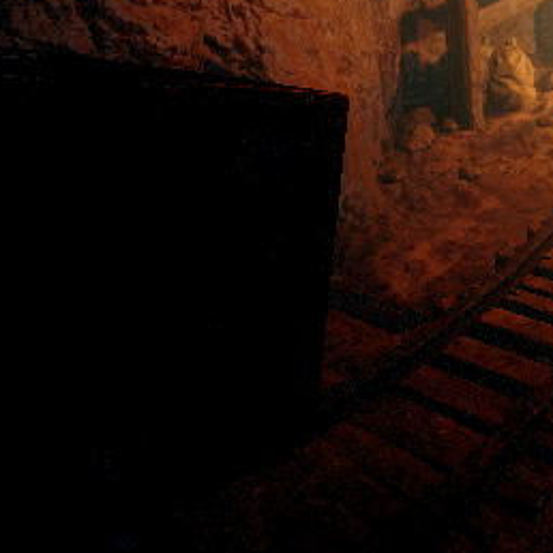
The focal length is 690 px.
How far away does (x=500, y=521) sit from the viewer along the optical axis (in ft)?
8.01

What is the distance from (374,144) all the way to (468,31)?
1398mm

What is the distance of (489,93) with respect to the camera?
22.0 ft

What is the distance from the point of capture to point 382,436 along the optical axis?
9.66ft

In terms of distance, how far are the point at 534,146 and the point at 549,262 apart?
6.63 feet

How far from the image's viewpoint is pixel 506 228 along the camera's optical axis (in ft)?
16.1

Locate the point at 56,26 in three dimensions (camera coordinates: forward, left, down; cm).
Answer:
(401, 119, -142)

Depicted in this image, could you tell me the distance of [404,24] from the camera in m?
6.67

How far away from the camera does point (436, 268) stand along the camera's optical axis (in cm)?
463

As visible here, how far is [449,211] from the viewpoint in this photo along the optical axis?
207 inches

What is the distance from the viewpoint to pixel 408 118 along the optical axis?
22.0 feet

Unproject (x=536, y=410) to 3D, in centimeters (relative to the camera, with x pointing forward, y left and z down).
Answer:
(287, -113, 57)

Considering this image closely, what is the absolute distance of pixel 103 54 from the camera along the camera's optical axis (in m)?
4.18

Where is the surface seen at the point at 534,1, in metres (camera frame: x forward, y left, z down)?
(7.12, -2.93, -3.12)
